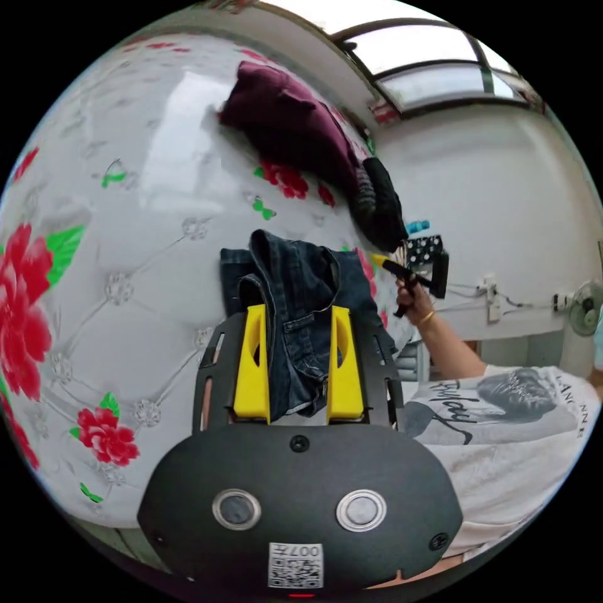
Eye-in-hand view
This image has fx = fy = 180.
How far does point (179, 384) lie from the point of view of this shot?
15.6 cm
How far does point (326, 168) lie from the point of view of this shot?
36.7 cm
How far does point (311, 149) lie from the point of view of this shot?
29.7 cm
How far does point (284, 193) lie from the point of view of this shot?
31.5 cm
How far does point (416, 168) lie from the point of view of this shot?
103.0 cm
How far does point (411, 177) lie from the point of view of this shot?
108.5 cm
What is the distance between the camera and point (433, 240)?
105.4 cm
